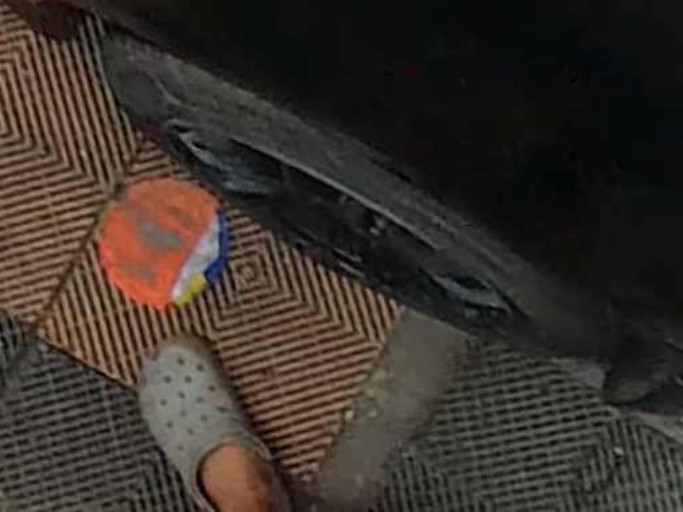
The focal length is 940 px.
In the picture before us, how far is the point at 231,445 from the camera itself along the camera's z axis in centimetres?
112.2

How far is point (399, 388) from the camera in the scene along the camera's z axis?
124.9 centimetres

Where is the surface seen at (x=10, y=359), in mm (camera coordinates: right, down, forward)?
(-424, 132, 1188)

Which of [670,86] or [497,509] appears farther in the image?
[497,509]

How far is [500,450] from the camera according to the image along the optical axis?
1.259 metres

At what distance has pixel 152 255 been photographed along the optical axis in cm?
121.2

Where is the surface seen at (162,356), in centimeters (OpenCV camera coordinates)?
(-22.9, 12.9, 119.7)

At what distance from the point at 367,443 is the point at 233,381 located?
0.193 meters

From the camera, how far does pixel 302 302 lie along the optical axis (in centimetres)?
123.9

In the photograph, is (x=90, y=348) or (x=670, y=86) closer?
(x=670, y=86)

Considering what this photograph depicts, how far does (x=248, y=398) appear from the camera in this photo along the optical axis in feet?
4.004

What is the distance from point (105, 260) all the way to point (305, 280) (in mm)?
262

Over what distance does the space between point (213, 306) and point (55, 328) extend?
20.5cm

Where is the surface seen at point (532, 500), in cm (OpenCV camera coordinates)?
(25.2, 32.3, 125.6)

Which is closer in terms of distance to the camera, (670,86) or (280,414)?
(670,86)

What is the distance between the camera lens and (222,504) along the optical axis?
109.4 cm

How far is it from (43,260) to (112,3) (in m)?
0.639

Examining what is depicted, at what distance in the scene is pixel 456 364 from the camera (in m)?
1.258

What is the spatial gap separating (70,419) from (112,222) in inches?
10.16

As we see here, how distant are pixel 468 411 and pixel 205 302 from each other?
0.376 meters

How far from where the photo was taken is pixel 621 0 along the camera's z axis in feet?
2.035
